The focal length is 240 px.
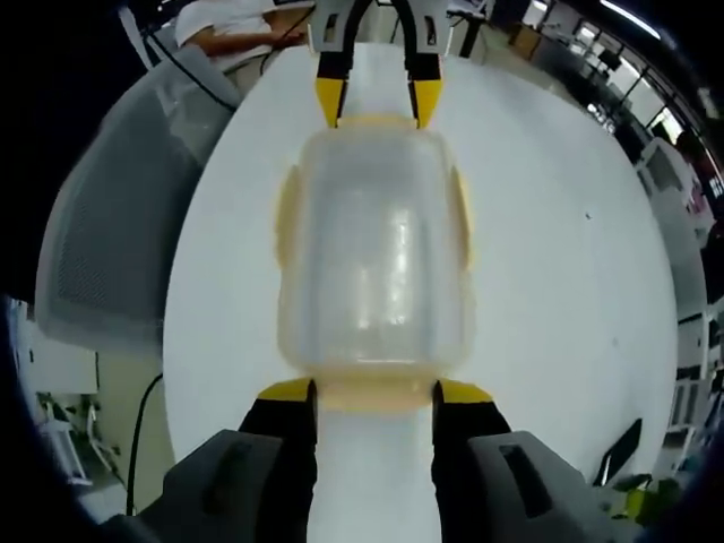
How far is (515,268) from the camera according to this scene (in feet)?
0.746

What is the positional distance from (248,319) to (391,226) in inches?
6.07

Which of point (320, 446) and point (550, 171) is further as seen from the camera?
point (550, 171)

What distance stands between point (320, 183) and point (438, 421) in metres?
0.204

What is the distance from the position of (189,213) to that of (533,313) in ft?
1.365

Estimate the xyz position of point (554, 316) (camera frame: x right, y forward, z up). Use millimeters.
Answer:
(211, 215, -47)

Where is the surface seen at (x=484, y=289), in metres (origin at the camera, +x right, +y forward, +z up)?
(0.112, 0.219, -0.014)

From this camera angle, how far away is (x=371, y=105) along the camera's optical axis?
28.6 centimetres

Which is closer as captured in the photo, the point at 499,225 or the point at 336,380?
the point at 336,380

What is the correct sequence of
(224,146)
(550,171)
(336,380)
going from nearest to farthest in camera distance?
(336,380), (224,146), (550,171)

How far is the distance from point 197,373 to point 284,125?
12.78 inches

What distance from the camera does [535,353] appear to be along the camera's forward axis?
7.98 inches

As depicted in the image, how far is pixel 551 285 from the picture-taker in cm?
22.5

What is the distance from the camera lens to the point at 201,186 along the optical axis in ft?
0.778

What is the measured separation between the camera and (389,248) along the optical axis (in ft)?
0.637

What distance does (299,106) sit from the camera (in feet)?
0.929

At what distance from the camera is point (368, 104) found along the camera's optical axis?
28.7cm
